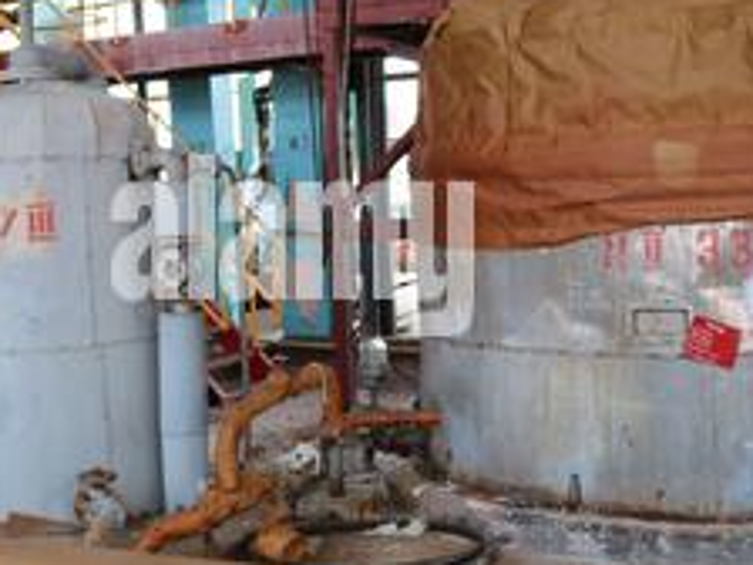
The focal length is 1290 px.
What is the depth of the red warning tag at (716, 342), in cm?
671.9
